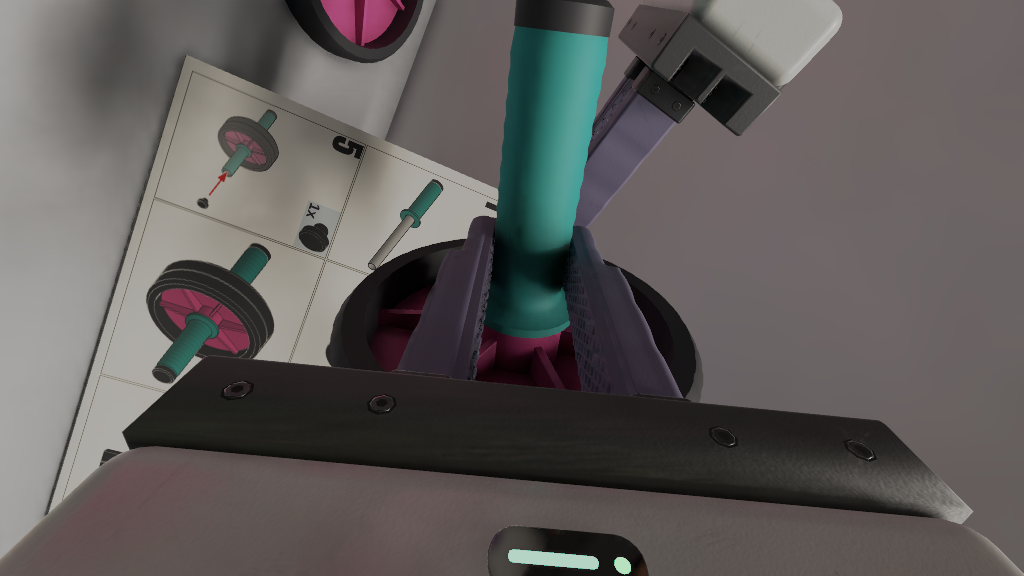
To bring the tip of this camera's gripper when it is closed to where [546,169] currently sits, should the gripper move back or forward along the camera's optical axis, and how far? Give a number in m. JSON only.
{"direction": "back", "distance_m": 0.051}

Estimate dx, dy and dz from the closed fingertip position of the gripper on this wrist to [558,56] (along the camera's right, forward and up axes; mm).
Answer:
(6, -71, 53)

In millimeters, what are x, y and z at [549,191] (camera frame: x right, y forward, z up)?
(14, 160, 36)

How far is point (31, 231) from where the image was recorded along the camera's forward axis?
0.283m

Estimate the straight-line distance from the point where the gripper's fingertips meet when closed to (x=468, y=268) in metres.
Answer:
0.067

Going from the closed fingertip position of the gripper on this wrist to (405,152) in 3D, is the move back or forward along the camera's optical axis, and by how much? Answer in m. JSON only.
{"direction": "forward", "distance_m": 0.145}

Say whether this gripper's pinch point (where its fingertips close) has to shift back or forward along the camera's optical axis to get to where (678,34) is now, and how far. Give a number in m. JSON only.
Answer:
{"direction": "back", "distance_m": 0.057}

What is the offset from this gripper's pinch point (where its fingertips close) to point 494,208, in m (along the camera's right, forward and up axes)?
(-0.024, 0.165, 0.048)

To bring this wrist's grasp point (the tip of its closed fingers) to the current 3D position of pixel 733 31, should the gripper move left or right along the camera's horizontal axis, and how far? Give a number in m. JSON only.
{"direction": "right", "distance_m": 0.068}

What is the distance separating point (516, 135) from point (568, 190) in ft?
0.093

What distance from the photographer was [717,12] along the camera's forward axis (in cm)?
14.5

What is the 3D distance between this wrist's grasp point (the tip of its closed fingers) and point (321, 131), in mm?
232

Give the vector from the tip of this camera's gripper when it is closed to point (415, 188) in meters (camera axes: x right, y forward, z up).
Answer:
(-0.089, 0.151, 0.062)

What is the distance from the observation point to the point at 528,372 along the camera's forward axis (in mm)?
203

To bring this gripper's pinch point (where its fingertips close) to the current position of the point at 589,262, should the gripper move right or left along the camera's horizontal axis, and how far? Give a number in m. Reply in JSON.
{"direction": "right", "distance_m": 0.021}

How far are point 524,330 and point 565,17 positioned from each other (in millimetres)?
115

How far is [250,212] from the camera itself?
341 millimetres

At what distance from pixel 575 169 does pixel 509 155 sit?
25 mm

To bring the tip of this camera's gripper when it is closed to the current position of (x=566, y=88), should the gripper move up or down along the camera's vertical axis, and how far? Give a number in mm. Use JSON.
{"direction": "up", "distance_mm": 45}

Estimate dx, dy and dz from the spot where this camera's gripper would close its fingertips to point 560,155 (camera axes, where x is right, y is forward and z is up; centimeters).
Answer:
(0.9, -5.3, 2.7)
